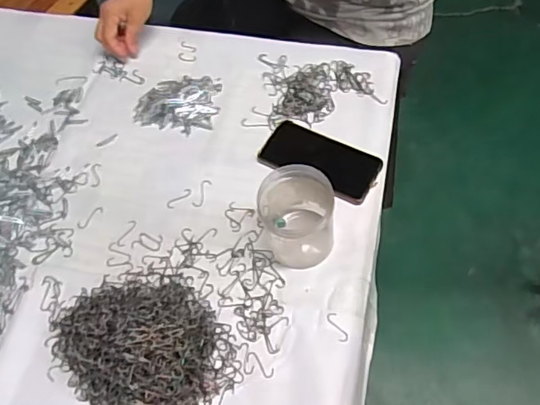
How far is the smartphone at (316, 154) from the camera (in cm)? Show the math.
Opposite edges: (268, 137), (373, 182)
True span across the line of sight ≈ 16.2 cm
Span in the image = √((373 - 268)² + (182 - 137)²) = 114 px
Focal length ≈ 520 px
Depth = focal length · true span / span in the image = 520 · 16.2 / 114 = 73.9 cm
